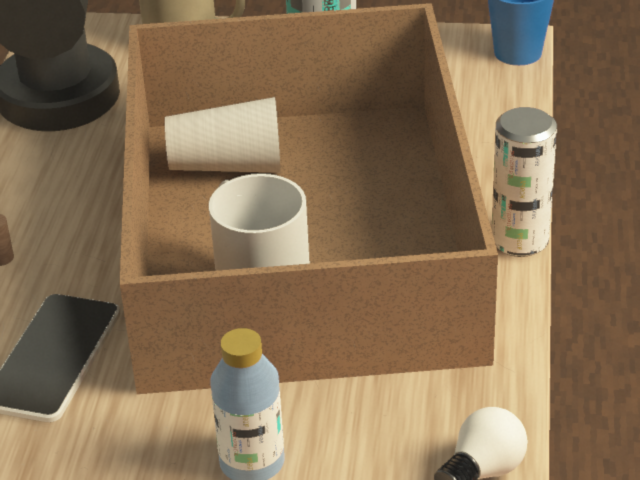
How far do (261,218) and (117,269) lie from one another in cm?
15.0

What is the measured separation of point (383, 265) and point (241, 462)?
0.190 meters

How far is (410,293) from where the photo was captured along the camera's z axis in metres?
1.257

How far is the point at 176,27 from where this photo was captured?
1538 millimetres

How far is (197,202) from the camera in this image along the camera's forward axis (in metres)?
1.504

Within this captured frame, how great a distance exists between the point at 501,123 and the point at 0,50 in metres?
1.786

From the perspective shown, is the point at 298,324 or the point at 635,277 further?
the point at 635,277

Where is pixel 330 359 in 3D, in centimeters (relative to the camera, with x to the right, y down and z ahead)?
(0.9, 9.9, 129.5)

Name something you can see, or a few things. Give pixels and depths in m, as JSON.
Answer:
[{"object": "phone", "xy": [54, 356], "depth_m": 1.332}, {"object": "can", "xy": [523, 180], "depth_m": 1.367}]

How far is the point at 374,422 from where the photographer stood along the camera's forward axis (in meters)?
1.267

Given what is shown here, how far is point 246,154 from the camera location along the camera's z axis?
1.494 metres

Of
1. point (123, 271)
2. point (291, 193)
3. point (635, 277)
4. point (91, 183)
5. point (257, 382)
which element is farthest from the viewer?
point (635, 277)

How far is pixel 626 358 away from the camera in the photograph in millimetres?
2224

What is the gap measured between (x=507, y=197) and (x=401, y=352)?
186 millimetres

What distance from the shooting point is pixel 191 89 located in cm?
158.4

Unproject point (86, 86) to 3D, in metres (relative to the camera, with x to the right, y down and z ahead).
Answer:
(-0.241, -0.159, 1.615)

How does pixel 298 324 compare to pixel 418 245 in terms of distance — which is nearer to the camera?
pixel 298 324

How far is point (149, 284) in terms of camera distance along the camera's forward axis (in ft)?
4.038
